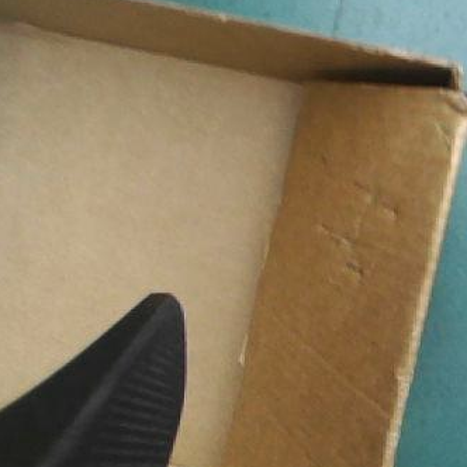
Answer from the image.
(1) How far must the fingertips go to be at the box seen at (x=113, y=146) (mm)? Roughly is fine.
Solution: 205 millimetres
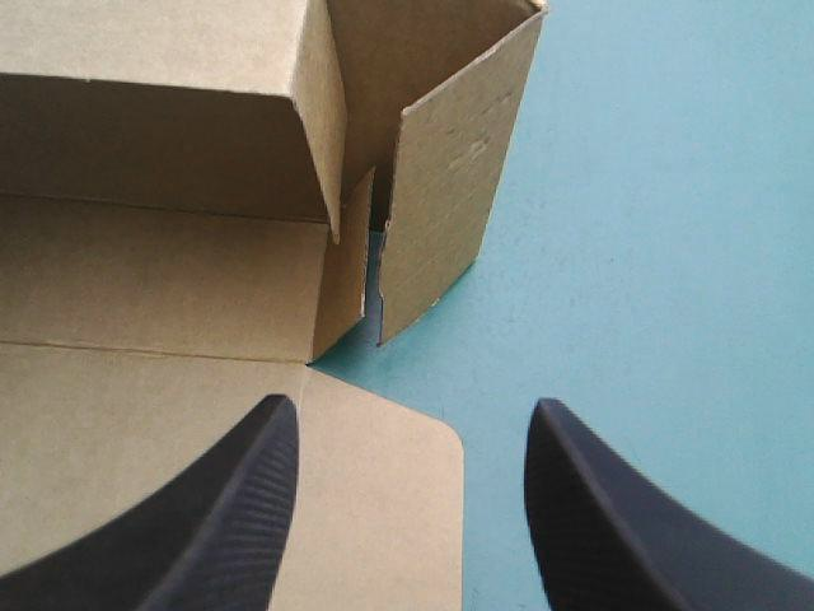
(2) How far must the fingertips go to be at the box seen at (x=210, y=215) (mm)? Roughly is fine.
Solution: 333 millimetres
